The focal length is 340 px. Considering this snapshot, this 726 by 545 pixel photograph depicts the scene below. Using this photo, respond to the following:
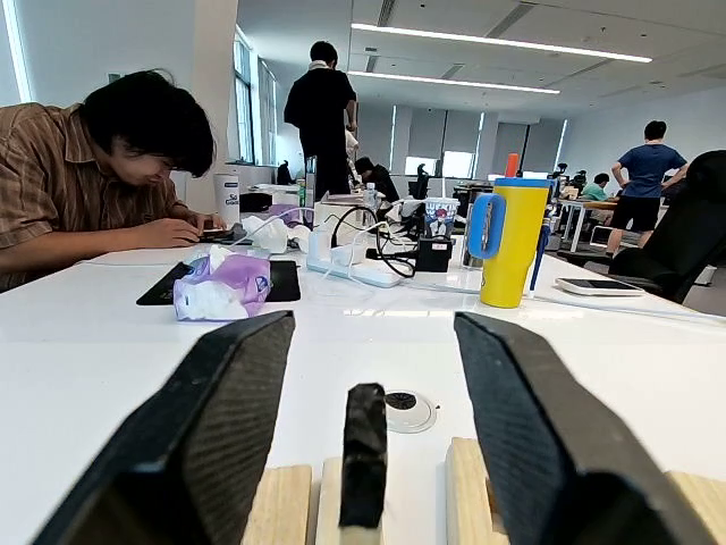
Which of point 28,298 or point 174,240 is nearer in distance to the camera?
point 28,298

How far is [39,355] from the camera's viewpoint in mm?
362

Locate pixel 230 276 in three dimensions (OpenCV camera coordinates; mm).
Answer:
(-195, -26, 481)

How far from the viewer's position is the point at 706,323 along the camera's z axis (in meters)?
0.563

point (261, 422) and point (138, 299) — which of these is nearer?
point (261, 422)

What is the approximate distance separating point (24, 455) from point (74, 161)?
78.4 cm

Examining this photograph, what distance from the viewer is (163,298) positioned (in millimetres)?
540

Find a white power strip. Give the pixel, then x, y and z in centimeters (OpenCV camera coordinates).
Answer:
[357,274], at (-2.3, -4.1, 67.6)

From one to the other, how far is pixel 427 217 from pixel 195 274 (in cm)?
61.1

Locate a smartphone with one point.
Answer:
(598,287)

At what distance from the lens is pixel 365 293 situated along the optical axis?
2.040 ft

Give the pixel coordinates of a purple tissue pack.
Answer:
(221, 290)

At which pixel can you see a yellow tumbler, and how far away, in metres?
(511, 243), 0.550 metres

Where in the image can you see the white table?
[103, 363]

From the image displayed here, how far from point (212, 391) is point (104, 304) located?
569 mm

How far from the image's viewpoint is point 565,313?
1.871 ft

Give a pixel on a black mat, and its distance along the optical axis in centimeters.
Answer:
[160,295], 54.9 centimeters

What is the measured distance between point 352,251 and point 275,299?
197 millimetres

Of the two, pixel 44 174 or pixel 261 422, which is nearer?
pixel 261 422

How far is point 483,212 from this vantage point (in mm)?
522

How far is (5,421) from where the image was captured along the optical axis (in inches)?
10.48

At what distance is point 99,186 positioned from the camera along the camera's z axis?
835mm

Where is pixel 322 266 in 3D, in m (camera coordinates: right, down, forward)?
(-0.100, -0.061, 0.728)
